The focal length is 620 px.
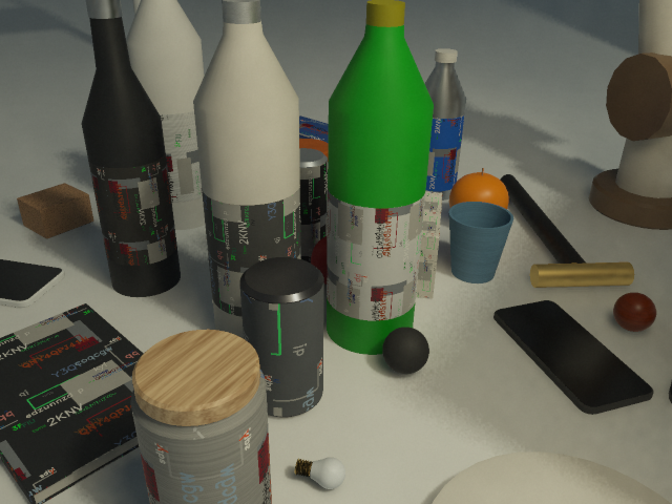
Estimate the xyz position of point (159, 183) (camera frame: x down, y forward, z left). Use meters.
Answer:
(-0.070, 0.632, 0.181)

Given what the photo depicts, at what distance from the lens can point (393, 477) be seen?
46.8 centimetres

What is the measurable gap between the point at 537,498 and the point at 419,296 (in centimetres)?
27.5

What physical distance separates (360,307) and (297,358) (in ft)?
0.337

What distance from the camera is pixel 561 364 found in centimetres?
57.3

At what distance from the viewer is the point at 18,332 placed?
1.957 feet

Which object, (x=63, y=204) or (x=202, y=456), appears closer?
(x=202, y=456)

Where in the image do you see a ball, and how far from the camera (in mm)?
(634, 312), 612 mm

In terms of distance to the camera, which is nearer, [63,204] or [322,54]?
[63,204]

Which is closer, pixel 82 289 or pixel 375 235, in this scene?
pixel 375 235

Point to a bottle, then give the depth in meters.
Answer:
(376, 185), 0.509 meters

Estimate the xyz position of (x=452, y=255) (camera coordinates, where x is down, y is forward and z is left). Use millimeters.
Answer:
(4, 716, -134)

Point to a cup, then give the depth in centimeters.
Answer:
(478, 243), 67.7 centimeters

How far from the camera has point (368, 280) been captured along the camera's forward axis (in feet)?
1.820

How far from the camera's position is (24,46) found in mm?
1825

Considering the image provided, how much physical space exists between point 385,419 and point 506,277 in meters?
0.280

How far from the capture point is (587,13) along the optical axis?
2600 mm

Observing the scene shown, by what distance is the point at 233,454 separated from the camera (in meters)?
0.363

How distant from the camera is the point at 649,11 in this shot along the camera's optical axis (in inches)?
30.80

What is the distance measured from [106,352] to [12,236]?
1.049ft
